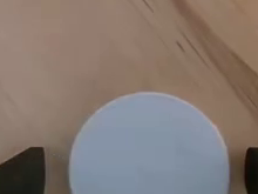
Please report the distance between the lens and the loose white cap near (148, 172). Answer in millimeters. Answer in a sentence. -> The range from the camera to the loose white cap near (148, 172) is 105 millimeters.
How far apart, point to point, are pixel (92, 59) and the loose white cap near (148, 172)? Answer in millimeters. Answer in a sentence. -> distance from pixel (92, 59) to the loose white cap near (148, 172) is roughly 37 millimeters
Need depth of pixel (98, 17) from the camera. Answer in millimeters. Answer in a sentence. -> The camera depth at pixel (98, 17) is 115 millimeters.
